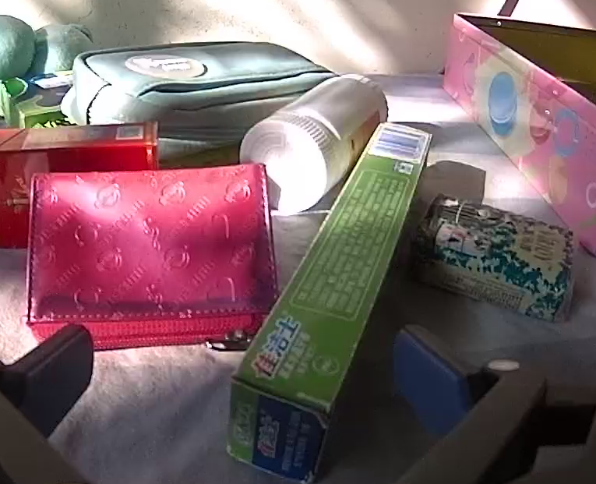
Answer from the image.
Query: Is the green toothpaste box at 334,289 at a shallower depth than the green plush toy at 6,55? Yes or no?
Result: yes
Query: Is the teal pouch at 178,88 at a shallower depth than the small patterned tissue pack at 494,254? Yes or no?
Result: no
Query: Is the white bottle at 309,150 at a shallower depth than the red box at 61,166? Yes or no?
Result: no
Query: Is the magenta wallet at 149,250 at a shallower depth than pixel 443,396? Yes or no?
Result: no
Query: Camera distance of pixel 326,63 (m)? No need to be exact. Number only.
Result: 0.54
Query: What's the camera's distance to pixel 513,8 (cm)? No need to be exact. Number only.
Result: 53
